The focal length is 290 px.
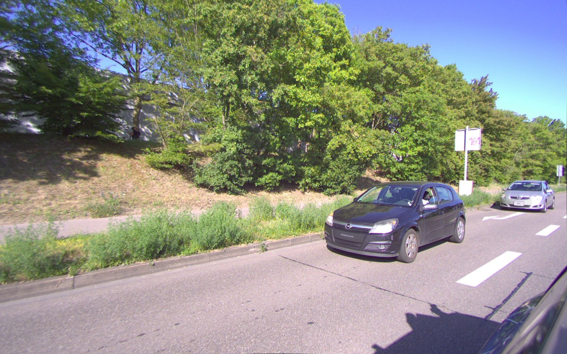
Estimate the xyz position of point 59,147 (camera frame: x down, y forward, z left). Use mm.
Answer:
(-920, 10736, 8081)

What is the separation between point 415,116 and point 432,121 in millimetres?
1781

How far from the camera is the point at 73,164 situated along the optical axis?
32.7 ft

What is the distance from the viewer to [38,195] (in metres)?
8.06

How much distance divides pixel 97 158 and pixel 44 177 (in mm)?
2200

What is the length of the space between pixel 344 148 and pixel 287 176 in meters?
3.26

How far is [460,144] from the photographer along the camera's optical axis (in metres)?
17.0

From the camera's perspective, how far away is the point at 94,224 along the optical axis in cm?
682

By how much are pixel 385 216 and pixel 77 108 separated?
11.1 metres

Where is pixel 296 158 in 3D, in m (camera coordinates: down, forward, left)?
(-0.66, 13.14, -0.75)

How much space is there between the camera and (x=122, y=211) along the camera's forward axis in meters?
8.26

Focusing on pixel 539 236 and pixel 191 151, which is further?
pixel 191 151

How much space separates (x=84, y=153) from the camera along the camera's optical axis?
10920mm

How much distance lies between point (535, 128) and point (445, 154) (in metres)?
44.3

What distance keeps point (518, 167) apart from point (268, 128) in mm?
45739

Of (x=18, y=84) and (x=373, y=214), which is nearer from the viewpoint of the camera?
(x=373, y=214)

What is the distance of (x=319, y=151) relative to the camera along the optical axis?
14081 millimetres

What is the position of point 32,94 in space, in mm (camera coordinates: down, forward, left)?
(-2701, 10384, 8749)

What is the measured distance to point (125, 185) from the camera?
32.5 feet

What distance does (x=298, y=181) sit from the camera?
14.1m

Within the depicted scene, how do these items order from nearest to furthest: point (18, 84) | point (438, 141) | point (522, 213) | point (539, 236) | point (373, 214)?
point (373, 214) → point (539, 236) → point (18, 84) → point (522, 213) → point (438, 141)

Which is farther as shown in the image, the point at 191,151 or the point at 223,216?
the point at 191,151

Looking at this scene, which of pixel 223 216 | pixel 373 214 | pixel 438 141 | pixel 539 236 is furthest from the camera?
pixel 438 141
